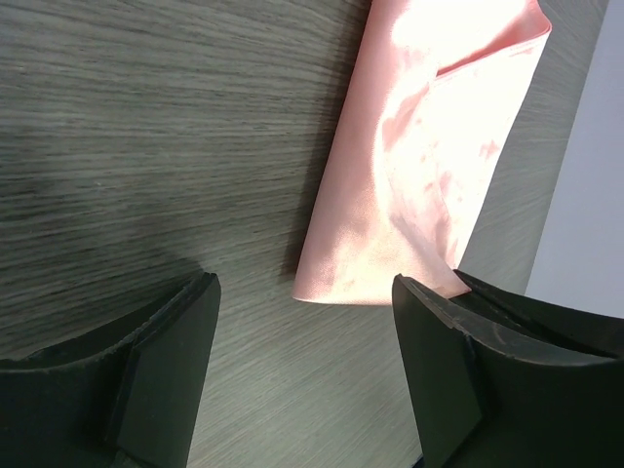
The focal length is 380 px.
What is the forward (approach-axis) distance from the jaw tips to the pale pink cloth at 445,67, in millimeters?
143 mm in the pointing direction.
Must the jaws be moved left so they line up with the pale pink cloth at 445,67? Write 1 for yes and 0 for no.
0
